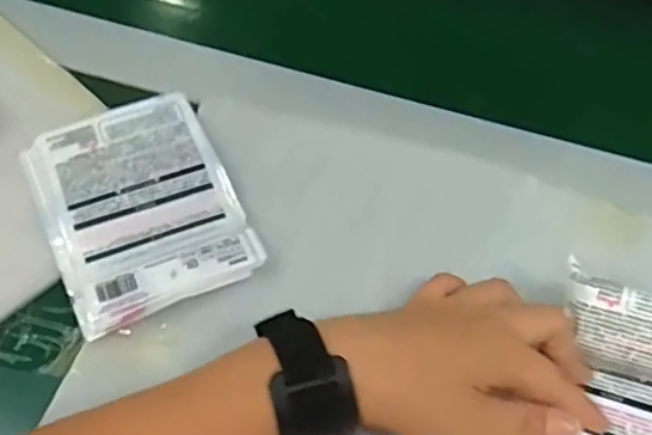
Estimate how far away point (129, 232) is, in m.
0.400
